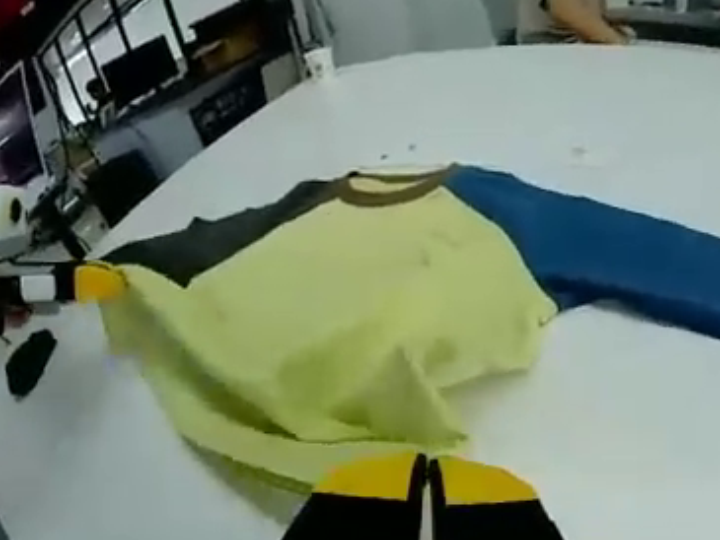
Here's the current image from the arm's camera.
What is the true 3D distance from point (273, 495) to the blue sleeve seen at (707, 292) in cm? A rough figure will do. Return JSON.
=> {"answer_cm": 31}
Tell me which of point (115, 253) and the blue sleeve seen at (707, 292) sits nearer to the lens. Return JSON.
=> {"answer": "blue sleeve seen at (707, 292)"}
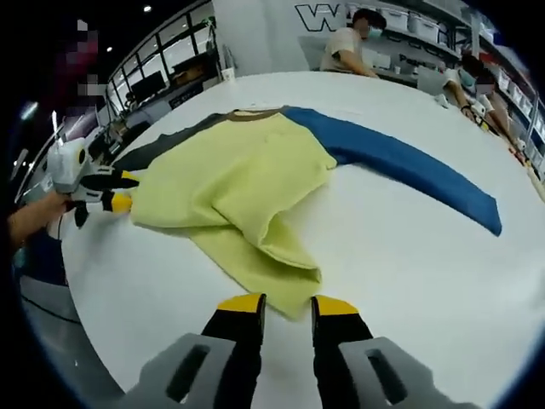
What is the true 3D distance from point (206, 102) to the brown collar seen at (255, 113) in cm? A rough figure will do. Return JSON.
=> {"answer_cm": 35}
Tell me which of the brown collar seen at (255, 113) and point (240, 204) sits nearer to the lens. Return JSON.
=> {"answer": "point (240, 204)"}
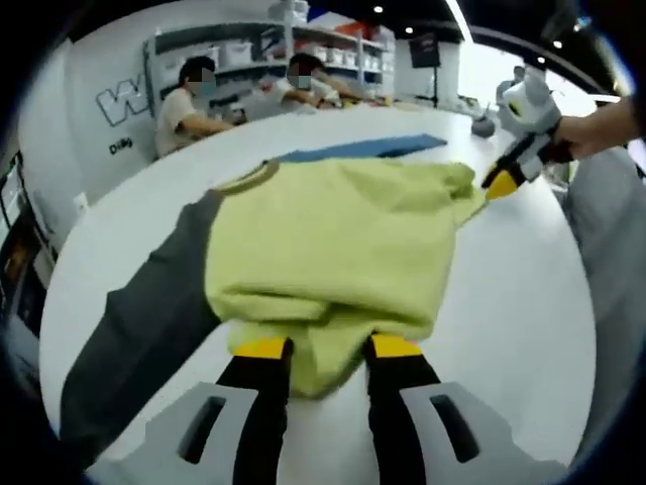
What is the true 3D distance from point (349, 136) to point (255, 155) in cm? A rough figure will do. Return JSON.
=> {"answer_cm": 23}
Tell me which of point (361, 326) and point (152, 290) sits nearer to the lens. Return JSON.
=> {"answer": "point (361, 326)"}
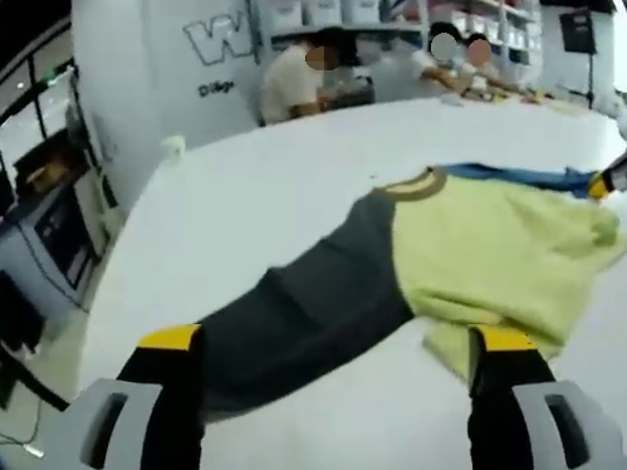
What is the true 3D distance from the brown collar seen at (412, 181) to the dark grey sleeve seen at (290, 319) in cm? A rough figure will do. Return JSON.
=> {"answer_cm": 29}
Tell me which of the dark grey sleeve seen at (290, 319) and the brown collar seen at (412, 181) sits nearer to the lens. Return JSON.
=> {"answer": "dark grey sleeve"}
